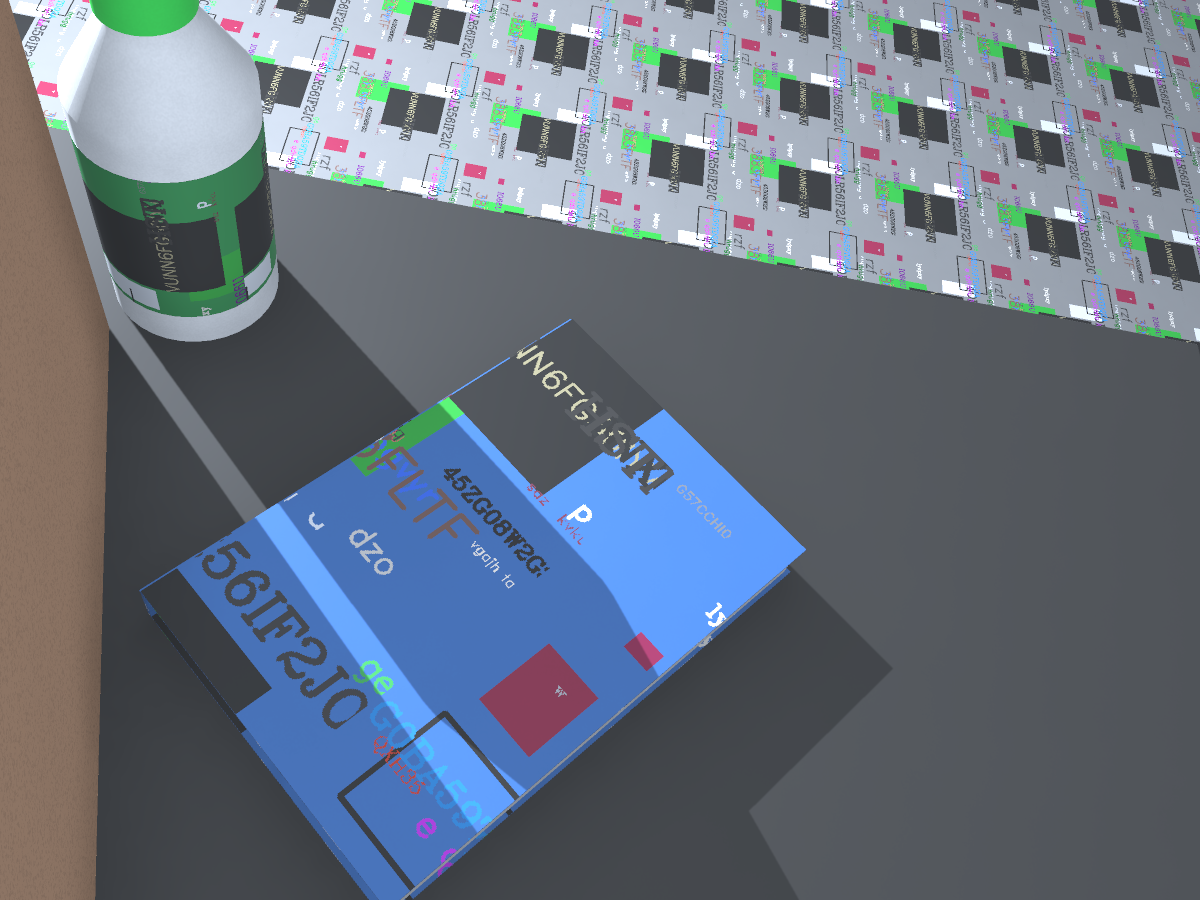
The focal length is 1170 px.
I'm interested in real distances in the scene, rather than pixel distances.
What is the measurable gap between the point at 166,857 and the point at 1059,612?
0.32m

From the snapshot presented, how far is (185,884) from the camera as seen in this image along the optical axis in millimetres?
338

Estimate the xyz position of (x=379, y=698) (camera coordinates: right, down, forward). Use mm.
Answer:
(-67, 76, 356)

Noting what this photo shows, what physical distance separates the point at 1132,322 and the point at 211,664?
4.848 ft

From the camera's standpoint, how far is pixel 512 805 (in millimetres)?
363

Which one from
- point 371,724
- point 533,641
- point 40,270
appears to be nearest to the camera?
point 40,270

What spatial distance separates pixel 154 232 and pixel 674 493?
0.20 m

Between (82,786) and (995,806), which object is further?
(995,806)

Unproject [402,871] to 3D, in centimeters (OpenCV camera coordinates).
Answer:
(-5.6, 11.9, 33.1)

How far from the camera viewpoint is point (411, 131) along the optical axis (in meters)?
1.51

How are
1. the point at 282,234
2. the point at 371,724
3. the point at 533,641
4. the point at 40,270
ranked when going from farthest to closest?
1. the point at 282,234
2. the point at 533,641
3. the point at 371,724
4. the point at 40,270

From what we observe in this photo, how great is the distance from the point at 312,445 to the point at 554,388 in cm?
8.9

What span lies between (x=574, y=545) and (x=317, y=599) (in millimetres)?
86

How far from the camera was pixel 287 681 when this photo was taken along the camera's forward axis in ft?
1.16

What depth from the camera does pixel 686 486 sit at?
0.41 metres

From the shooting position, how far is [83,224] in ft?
1.48

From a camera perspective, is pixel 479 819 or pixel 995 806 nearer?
pixel 479 819

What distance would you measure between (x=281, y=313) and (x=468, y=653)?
16.1cm

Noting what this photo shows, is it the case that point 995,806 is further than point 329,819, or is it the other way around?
point 995,806

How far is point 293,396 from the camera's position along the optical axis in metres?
0.43

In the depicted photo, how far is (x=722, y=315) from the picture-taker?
19.00 inches

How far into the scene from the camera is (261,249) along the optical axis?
41.7cm

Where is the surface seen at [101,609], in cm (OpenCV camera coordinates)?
(-15.9, 5.1, 37.4)
